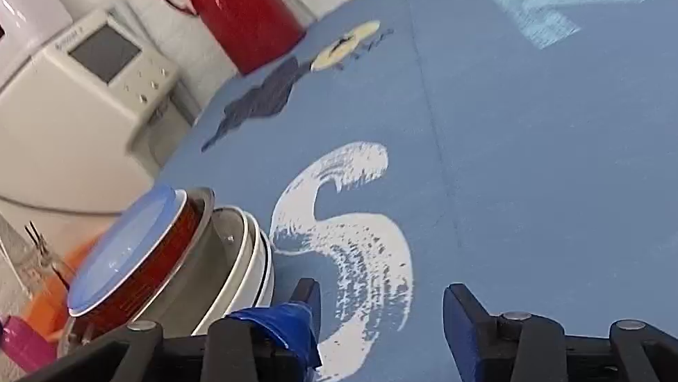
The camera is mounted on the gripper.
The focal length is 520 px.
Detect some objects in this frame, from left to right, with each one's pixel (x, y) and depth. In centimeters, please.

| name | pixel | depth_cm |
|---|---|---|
| pink bottle | [21, 342] | 58.8 |
| blue lid | [135, 232] | 28.6 |

